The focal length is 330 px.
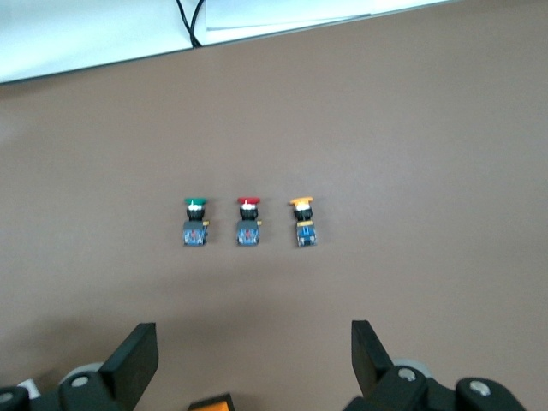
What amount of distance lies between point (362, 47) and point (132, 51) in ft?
1.323

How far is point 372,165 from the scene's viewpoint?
556mm

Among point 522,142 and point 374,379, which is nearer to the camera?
point 374,379

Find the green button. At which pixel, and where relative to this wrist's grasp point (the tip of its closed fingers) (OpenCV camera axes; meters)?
[195, 222], offset (-0.120, -0.035, 0.378)

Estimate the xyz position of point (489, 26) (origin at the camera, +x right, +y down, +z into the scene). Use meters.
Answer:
(0.359, -0.303, 0.552)

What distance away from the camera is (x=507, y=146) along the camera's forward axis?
1.784 feet

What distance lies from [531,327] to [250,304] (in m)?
0.458

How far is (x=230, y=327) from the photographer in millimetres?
559

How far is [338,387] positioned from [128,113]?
0.592m

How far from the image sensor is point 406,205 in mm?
550

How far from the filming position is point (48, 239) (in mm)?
582

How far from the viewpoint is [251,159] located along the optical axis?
567mm

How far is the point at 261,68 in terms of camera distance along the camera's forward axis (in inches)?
22.49

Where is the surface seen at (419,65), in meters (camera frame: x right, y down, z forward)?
(0.244, -0.239, 0.557)

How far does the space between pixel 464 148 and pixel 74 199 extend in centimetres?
67.6

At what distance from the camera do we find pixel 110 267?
0.574 meters

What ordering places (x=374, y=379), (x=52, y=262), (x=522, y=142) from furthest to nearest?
(x=52, y=262)
(x=522, y=142)
(x=374, y=379)

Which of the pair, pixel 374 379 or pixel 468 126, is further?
pixel 468 126
